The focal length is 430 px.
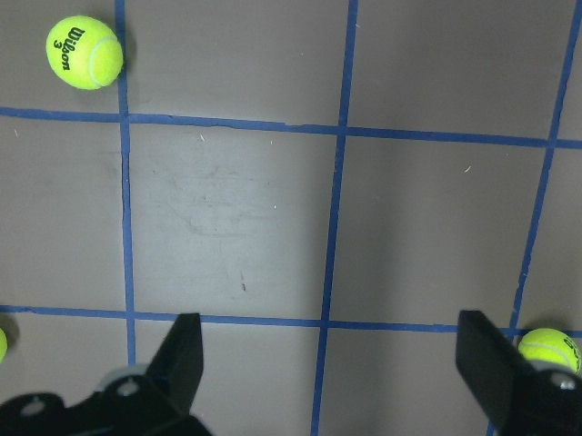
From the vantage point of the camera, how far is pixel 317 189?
0.49m

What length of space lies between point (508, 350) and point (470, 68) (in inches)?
16.40

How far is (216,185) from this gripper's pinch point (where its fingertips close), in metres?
0.35

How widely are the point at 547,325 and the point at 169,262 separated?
0.48 meters

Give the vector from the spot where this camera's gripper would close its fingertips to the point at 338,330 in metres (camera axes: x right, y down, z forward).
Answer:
(0.039, 0.104, 0.373)

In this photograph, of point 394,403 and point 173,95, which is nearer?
point 173,95

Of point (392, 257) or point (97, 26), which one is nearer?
point (97, 26)

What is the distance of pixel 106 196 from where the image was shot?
1.579 feet

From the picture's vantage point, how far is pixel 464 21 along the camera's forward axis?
0.45m

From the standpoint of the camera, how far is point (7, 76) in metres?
0.45

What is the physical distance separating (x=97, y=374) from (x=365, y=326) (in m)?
0.34

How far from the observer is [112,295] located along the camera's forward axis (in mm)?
512

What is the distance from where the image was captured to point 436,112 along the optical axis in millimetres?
469

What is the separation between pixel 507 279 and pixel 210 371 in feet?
1.28

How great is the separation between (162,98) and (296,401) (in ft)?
1.34

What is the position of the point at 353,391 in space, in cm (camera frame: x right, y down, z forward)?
(7.2, 22.8, 55.5)

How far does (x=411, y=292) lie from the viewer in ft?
1.71

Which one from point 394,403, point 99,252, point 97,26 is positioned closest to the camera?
point 97,26

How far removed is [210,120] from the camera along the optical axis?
0.46 meters

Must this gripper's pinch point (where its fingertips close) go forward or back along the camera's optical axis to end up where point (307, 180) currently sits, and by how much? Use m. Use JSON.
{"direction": "forward", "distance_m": 0.325}

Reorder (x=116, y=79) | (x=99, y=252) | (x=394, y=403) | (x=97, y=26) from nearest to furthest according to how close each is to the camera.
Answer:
(x=97, y=26), (x=116, y=79), (x=99, y=252), (x=394, y=403)

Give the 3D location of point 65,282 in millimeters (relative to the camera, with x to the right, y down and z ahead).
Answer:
(-277, 78, 505)

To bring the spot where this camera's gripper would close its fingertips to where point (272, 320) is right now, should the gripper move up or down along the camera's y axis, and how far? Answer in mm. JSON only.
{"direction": "down", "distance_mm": 90}

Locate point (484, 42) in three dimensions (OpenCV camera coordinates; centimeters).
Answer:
(19.8, -18.6, 45.2)

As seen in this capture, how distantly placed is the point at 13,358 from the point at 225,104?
1.357ft

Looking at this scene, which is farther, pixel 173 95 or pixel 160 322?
pixel 160 322

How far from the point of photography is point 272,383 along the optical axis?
1.799ft
